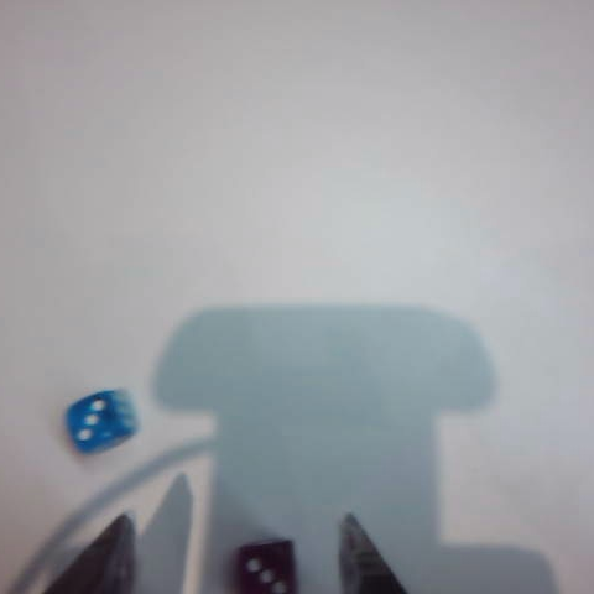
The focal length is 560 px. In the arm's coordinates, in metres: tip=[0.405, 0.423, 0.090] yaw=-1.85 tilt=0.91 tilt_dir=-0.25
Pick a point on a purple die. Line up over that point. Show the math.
Purple die: at (266, 569)
Where the gripper would land: (258, 512)
Gap right in the image ≈ 0.003 m
Gap up in the image ≈ -0.011 m
Image right, in the arm's axes = (cos(yaw), sin(yaw)) = (cos(-1.85), sin(-1.85)) = (-0.276, -0.961)
Image up, in the arm's axes = (-sin(yaw), cos(yaw)) = (0.961, -0.276)
Move = gap right × image right + gap up × image up = 0.003 × (-0.276, -0.961) + (-0.011) × (0.961, -0.276) = (-0.011, 0.000) m
Target = tip + move = (0.405, 0.423) + (-0.011, 0.000) = (0.394, 0.423) m
Length of the move = √((-0.011)² + 0.000²) = 0.011 m
Lined up before moving (within 0.02 m)? 0.011 < 0.02, so yes
